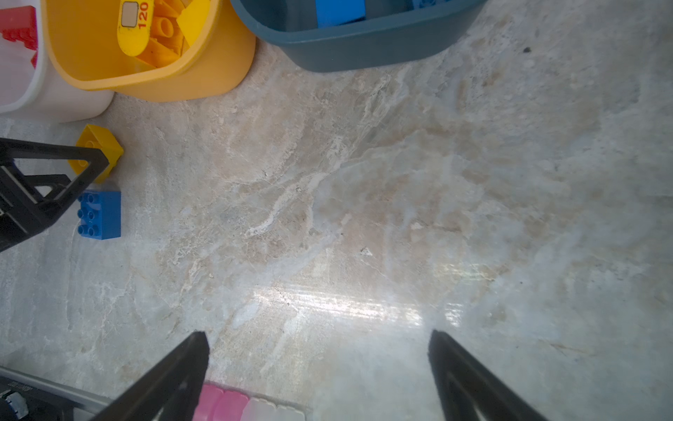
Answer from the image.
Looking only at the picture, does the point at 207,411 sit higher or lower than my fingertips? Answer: In the picture, the point at 207,411 appears lower than the fingertips.
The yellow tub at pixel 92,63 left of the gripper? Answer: Yes
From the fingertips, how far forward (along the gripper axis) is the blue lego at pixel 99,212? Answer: Measured along the approach axis, the fingertips are short of the blue lego at pixel 99,212 by 6.2 in.
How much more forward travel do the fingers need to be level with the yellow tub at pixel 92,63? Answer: The along-axis distance from the fingertips to the yellow tub at pixel 92,63 works out to 7.0 in.
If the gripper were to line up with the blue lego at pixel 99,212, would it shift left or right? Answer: Relative to my fingers, the blue lego at pixel 99,212 is on my left.
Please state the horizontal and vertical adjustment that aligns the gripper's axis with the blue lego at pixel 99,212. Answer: The sideways and vertical offset from the gripper's axis to the blue lego at pixel 99,212 is 8.9 in to the left and 1.0 in down.
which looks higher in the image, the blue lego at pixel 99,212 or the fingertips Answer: In the image, the blue lego at pixel 99,212 appears higher than the fingertips.
